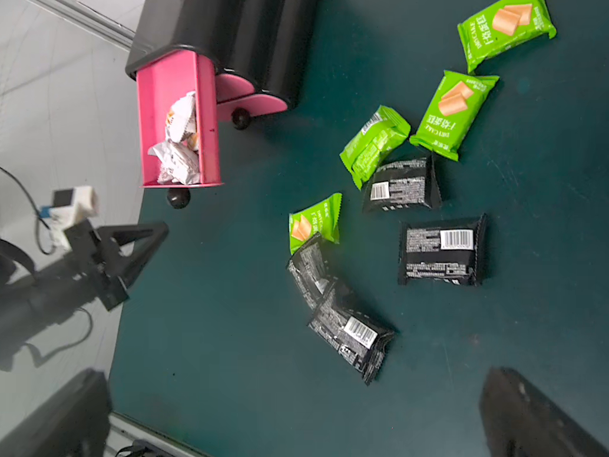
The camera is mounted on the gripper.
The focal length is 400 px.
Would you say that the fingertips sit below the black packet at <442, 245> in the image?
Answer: yes
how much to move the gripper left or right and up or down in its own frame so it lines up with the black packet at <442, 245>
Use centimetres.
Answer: right 13.1; down 11.5
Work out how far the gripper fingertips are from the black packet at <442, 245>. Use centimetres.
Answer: 27.7
